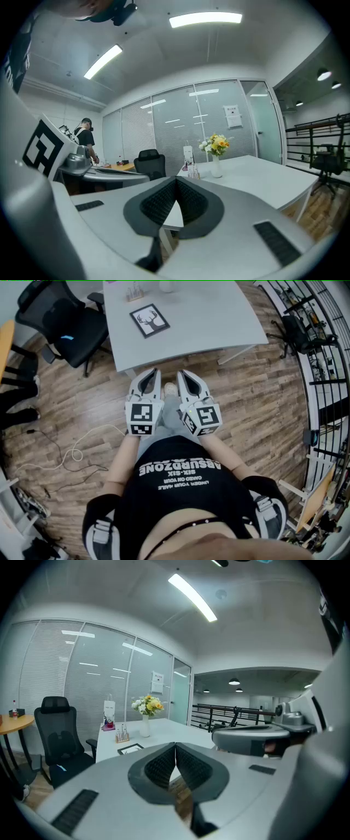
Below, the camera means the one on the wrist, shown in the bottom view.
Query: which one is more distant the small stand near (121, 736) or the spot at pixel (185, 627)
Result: The spot at pixel (185, 627), I'd say.
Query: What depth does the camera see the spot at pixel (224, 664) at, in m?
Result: The camera is 2.065 m from the spot at pixel (224, 664).
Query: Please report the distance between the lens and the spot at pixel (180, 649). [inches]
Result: The camera is 90.2 in from the spot at pixel (180, 649).
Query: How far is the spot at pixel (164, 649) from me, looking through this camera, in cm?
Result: Close to 188.4 cm.
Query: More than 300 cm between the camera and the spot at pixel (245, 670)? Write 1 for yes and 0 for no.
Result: 0
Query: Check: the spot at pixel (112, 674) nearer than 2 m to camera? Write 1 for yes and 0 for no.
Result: 1
